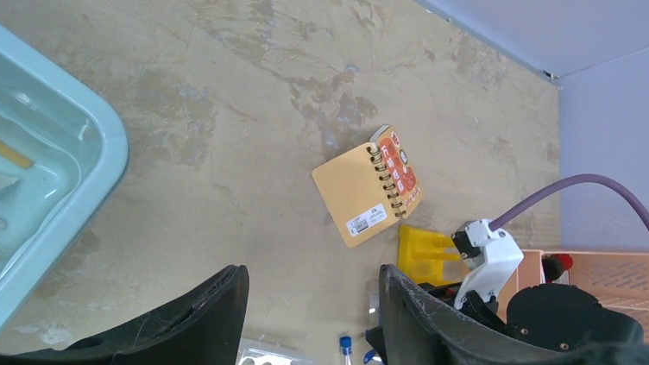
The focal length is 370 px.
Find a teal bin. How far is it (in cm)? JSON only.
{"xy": [25, 101], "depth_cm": 19.6}
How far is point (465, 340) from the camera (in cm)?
7.4
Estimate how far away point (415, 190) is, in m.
0.490
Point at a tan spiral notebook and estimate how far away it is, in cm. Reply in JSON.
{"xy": [368, 185], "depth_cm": 43.7}
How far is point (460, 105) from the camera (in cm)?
58.3
